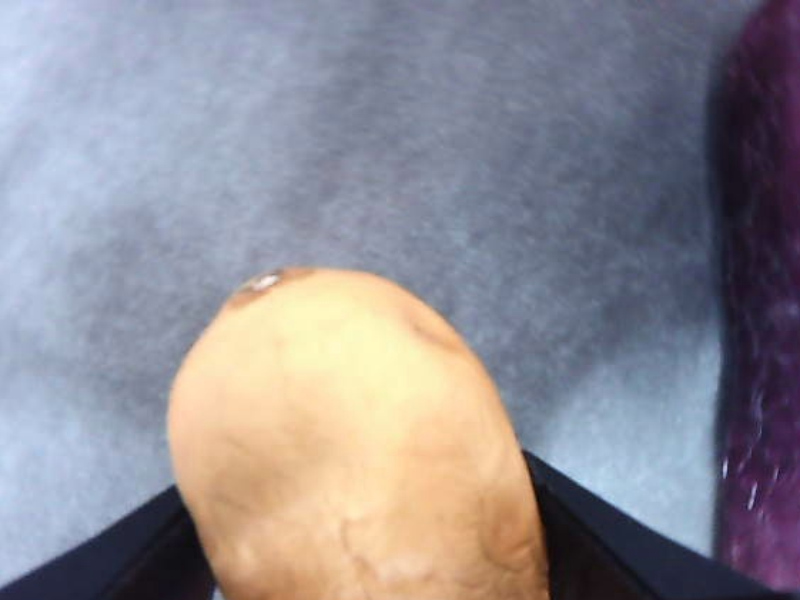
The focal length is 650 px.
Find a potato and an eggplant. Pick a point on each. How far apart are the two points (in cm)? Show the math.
Potato: at (355, 485), depth ≈ 9.1 cm
Eggplant: at (767, 131), depth ≈ 13.2 cm
Offset in the image plane ≈ 10.4 cm
Depth offset = 13.2 − 9.1 = 4.1 cm
Total distance = √(offset in the image plane² + depth offset²) = √(10.4² + 4.1²) = 11.2 cm
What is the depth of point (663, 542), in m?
0.09
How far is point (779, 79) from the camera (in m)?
0.13
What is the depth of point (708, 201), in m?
0.16
